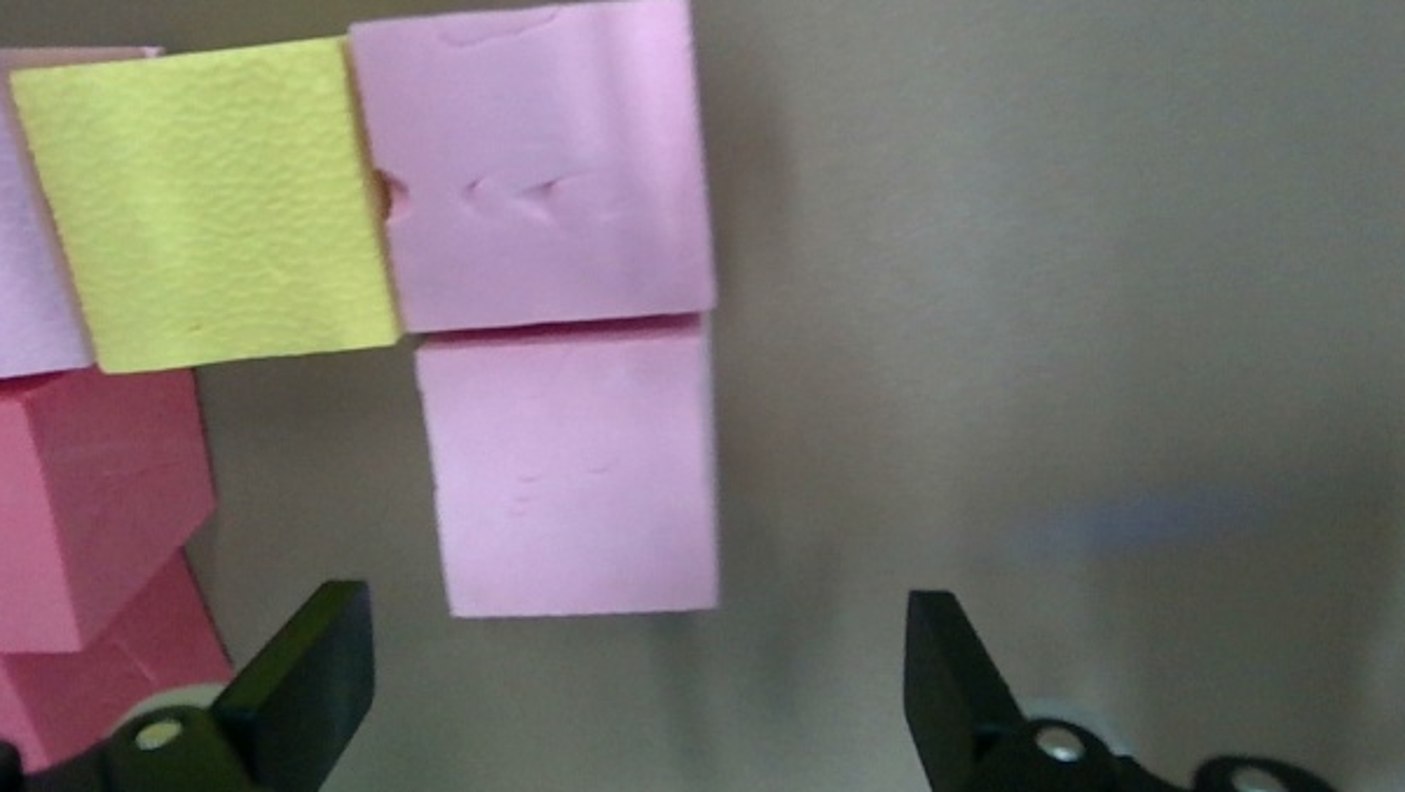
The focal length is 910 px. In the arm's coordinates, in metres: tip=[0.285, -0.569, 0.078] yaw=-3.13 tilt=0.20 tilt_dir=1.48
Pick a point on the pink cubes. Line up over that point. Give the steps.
Pink cubes: at (574, 469)
Going straight down, the gripper lands at: (651, 553)
Gap right in the picture ≈ -0.015 m
Gap up in the picture ≈ 0.019 m
Picture right, in the arm's axes = (cos(yaw), sin(yaw)) = (cos(-3.13), sin(-3.13)) = (-1.000, -0.012)
Picture up, in the arm's axes = (-sin(yaw), cos(yaw)) = (0.012, -1.000)
Move = gap right · picture right + gap up · picture up = -0.015 · (-1.000, -0.012) + 0.019 · (0.012, -1.000) = (0.015, -0.019) m
Goal = tip + move = (0.285, -0.569) + (0.015, -0.019) = (0.300, -0.588) m
Distance to move = √(0.015² + (-0.019)²) = 0.024 m
Lined up before the move (within 0.02 m)? 0.024 ≥ 0.02, so no
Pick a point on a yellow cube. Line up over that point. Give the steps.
Yellow cube: at (214, 202)
Going straight down, the gripper lands at: (651, 553)
Gap right in the picture ≈ -0.079 m
Gap up in the picture ≈ 0.076 m
Picture right, in the arm's axes = (cos(yaw), sin(yaw)) = (cos(-3.13), sin(-3.13)) = (-1.000, -0.012)
Picture up, in the arm's axes = (-sin(yaw), cos(yaw)) = (0.012, -1.000)
Move = gap right · picture right + gap up · picture up = -0.079 · (-1.000, -0.012) + 0.076 · (0.012, -1.000) = (0.080, -0.075) m
Goal = tip + move = (0.285, -0.569) + (0.080, -0.075) = (0.365, -0.644) m
Distance to move = √(0.080² + (-0.075)²) = 0.110 m
Lined up before the move (within 0.02 m)? 0.110 ≥ 0.02, so no
